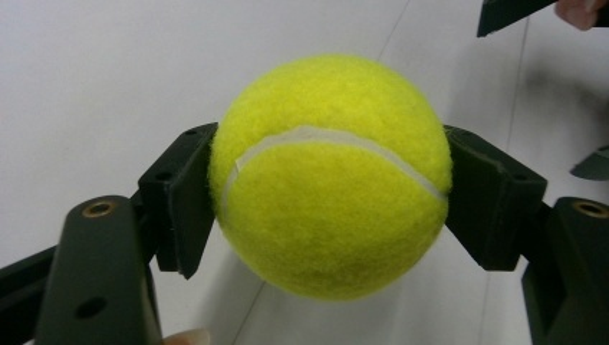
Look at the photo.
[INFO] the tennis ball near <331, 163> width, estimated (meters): 0.052
